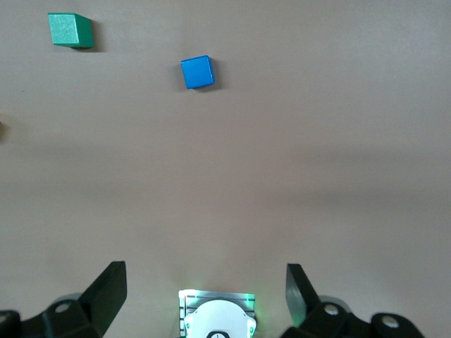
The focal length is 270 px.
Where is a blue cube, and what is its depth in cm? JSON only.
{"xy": [198, 68], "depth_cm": 47.6}
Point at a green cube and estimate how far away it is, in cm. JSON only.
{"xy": [71, 31], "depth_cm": 46.5}
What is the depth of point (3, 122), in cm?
57.6
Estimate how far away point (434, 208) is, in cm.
59.7
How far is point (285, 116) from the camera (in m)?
0.55
